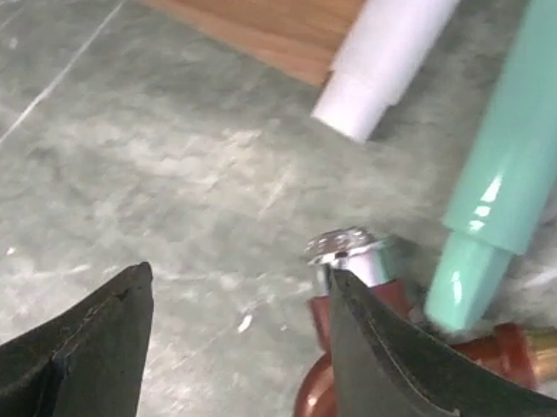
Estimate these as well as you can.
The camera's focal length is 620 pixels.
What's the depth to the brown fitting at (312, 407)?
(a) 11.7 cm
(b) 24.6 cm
(b) 24.6 cm
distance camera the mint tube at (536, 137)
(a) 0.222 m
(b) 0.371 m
(a) 0.222 m
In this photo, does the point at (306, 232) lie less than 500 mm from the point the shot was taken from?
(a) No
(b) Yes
(b) Yes
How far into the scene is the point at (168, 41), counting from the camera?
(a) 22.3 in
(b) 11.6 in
(b) 11.6 in
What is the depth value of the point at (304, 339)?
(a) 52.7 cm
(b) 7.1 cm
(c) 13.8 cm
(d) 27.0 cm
(d) 27.0 cm
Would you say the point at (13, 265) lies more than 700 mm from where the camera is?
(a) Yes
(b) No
(b) No
